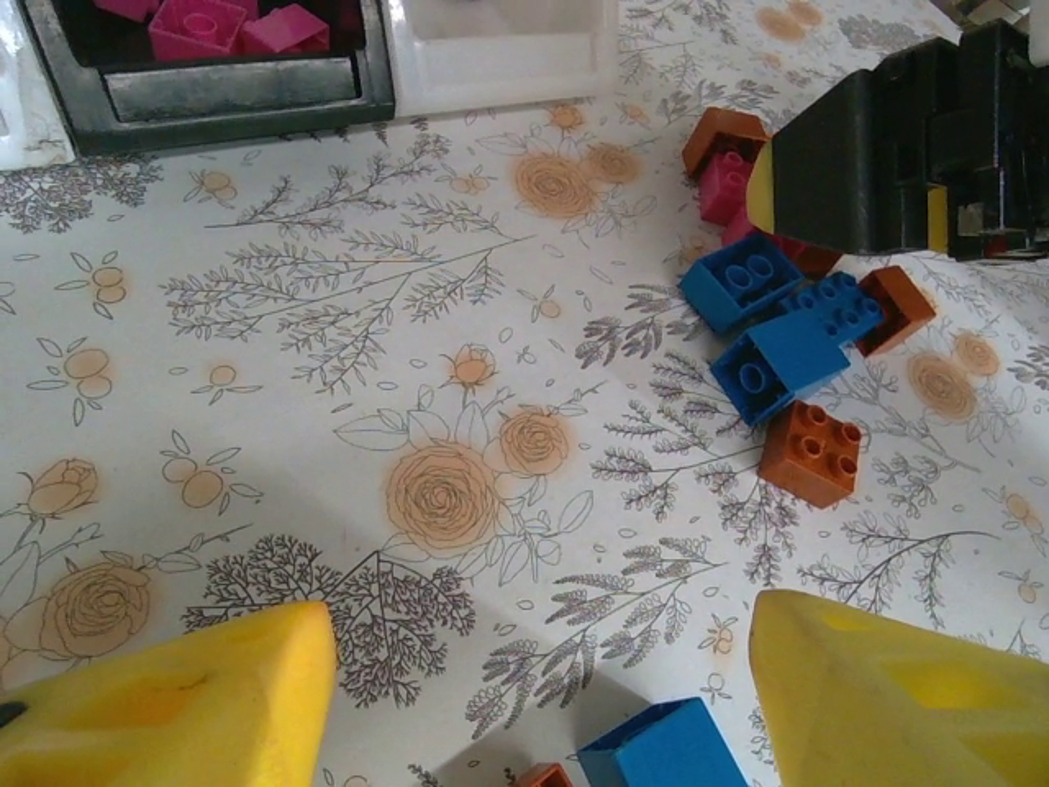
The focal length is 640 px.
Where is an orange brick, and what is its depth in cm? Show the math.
Position in the image: (810, 459)
Opposite edges: (793, 493), (831, 417)
Apparent size = √((831 − 793)² + (493 − 417)²) = 85 px
True size ≈ 3.5 cm
Distance = focal length × true size ÷ apparent size = 640 × 3.5 ÷ 85 = 26.4 cm
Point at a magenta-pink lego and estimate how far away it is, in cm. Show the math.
Position in the image: (289, 31)
Opposite edges: (245, 28), (328, 28)
Apparent size = 328 − 245 = 83 px
True size ≈ 3.4 cm
Distance = focal length × true size ÷ apparent size = 640 × 3.4 ÷ 83 = 26.2 cm
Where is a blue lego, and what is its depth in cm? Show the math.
Position in the image: (784, 356)
Opposite edges: (726, 394), (824, 331)
Apparent size = √((824 − 726)² + (394 − 331)²) = 117 px
True size ≈ 4.8 cm
Distance = focal length × true size ÷ apparent size = 640 × 4.8 ÷ 117 = 26.3 cm
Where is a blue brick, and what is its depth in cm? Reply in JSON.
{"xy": [730, 286], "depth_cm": 28.6}
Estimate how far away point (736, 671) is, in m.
0.221
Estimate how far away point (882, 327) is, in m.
0.305
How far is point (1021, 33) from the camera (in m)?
0.189
